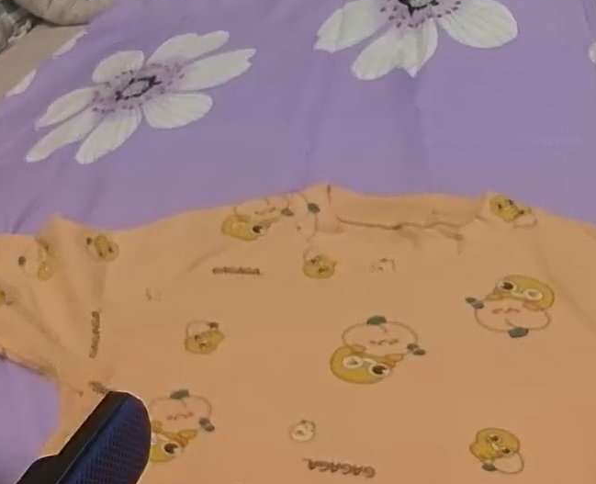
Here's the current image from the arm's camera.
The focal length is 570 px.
<question>What is the distance between the camera and the surface at (534, 13)?
Options: 49 cm | 22 cm</question>
<answer>49 cm</answer>
<question>How far off is the surface at (43, 129) from whoever took this picture?
Options: 28 cm | 57 cm | 40 cm</question>
<answer>57 cm</answer>
<question>Say the depth of the surface at (591, 445).
Options: 22 cm | 12 cm | 3 cm | 6 cm</question>
<answer>22 cm</answer>
<question>Determine whether the surface at (301, 286) is positioned at a distance of less than 20 cm from the camera.
Options: No | Yes</question>
<answer>No</answer>
<question>Hey, which is nearer the camera, the surface at (342, 258) or the surface at (239, 179)?
Options: the surface at (342, 258) | the surface at (239, 179)</question>
<answer>the surface at (342, 258)</answer>
<question>Depth estimate for the surface at (128, 87), please.
Options: 104 cm | 185 cm | 59 cm</question>
<answer>59 cm</answer>
